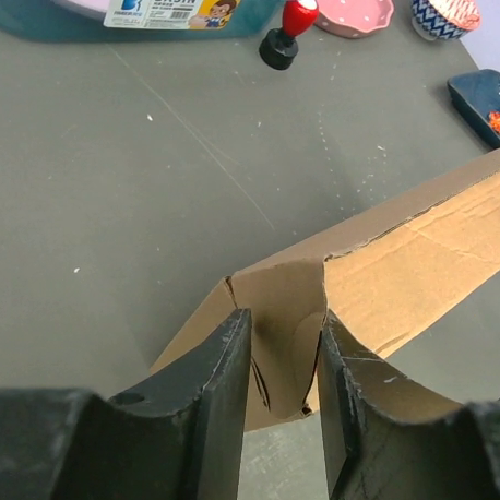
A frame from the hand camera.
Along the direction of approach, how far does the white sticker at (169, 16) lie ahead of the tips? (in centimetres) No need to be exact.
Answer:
34 centimetres
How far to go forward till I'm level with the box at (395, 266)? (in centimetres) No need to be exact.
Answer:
5 centimetres
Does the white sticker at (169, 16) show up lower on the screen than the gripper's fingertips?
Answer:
no
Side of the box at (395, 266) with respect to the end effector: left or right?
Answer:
right
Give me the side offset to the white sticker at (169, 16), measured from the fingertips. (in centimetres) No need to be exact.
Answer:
left 10 centimetres
